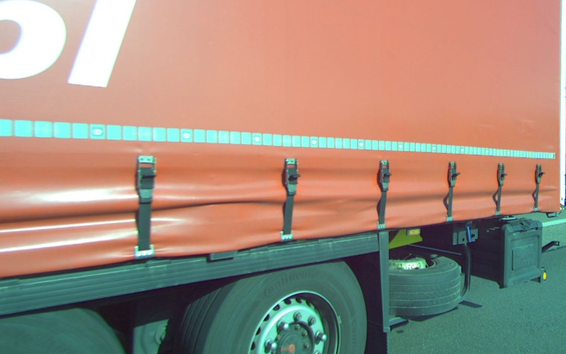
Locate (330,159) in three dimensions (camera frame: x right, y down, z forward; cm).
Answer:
(31, -11, 288)

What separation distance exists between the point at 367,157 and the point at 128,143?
5.38 feet

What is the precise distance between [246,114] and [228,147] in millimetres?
239

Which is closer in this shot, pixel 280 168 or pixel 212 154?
pixel 280 168

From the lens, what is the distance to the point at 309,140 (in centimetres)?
233

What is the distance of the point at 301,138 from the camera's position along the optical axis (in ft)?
8.97

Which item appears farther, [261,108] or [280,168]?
[261,108]

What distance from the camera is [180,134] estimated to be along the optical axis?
90.2 inches

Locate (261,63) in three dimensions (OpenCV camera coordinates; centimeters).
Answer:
(-10, -49, 202)

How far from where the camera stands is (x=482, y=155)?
341 cm

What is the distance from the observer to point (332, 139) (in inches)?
92.9

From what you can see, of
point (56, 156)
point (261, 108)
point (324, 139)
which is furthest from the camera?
point (324, 139)

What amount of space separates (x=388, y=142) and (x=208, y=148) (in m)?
1.20

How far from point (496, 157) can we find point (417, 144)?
36.9 inches

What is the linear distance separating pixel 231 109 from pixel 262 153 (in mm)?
281

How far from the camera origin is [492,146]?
10.1 feet

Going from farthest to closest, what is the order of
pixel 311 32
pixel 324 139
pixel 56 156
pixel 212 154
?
pixel 324 139
pixel 212 154
pixel 311 32
pixel 56 156

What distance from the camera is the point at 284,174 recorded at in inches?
82.9

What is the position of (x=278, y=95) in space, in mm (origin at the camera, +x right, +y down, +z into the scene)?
(-21, -360, 2047)

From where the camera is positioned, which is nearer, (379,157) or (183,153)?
(183,153)

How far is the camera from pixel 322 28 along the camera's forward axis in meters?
2.19

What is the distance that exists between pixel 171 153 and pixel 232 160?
0.32m

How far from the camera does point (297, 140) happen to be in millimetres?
2660
